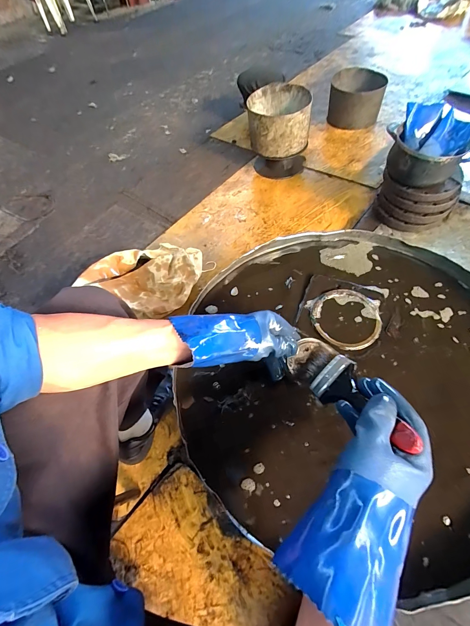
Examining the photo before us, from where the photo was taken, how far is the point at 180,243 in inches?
48.93

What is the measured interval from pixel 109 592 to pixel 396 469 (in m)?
0.326

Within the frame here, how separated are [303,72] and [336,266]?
236.4cm

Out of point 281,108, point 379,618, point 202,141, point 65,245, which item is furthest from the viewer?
point 202,141

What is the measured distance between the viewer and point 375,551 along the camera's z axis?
233mm

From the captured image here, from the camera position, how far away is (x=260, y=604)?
0.625 meters

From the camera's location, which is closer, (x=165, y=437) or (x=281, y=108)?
(x=165, y=437)

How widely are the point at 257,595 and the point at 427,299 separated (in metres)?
0.717

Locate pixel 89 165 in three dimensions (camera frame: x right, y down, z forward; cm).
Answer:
(-82.5, -83.4, 163.8)

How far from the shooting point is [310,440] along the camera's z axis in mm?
423

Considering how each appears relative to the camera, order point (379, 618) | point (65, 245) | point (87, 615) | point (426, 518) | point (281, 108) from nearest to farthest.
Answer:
1. point (379, 618)
2. point (87, 615)
3. point (426, 518)
4. point (65, 245)
5. point (281, 108)

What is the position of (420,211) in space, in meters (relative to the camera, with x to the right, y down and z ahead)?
(0.674, -0.369, 1.054)

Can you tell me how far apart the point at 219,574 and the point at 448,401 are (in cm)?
62.4

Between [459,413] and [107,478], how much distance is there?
0.535m

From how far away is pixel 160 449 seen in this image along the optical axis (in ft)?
2.651

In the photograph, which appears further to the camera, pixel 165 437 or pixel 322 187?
pixel 322 187

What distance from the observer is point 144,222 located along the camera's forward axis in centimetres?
134.3

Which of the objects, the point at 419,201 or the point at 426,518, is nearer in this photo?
the point at 426,518

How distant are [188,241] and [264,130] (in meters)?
0.595

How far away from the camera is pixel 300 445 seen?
0.421 m

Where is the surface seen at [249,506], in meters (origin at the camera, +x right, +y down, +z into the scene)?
(0.019, 0.258, 0.386)

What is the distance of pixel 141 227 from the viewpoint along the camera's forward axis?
1323 millimetres

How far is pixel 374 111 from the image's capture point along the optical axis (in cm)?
154.3
